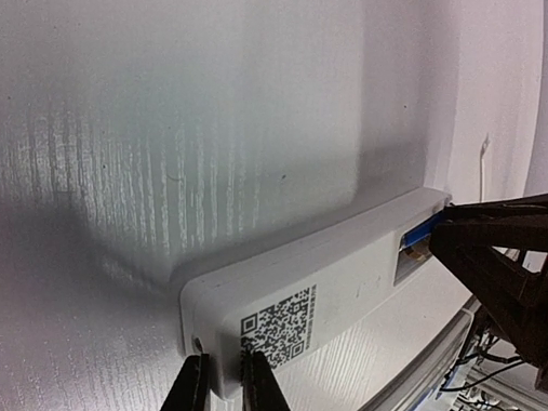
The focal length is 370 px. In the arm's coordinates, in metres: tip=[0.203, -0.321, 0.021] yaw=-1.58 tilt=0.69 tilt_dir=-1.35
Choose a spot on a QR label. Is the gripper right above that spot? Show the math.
QR label: pixel (280, 325)
Where the gripper would land: (223, 371)
Error right in the image ≈ 0.016 m
Error up in the image ≈ 0.012 m
Image right, in the arm's axes = (cos(yaw), sin(yaw)) = (cos(-1.58), sin(-1.58)) = (-0.009, -1.000)
Image up, in the arm's axes = (-sin(yaw), cos(yaw)) = (1.000, -0.009)
Move = error right * image right + error up * image up = 0.016 * (-0.009, -1.000) + 0.012 * (1.000, -0.009) = (0.012, -0.016) m
Target = tip + move = (0.203, -0.321) + (0.012, -0.016) = (0.215, -0.337) m
Distance to move = sqrt(0.012^2 + (-0.016)^2) = 0.02000 m
Lined up (within 0.02 m)? 0.02000 >= 0.02, so no
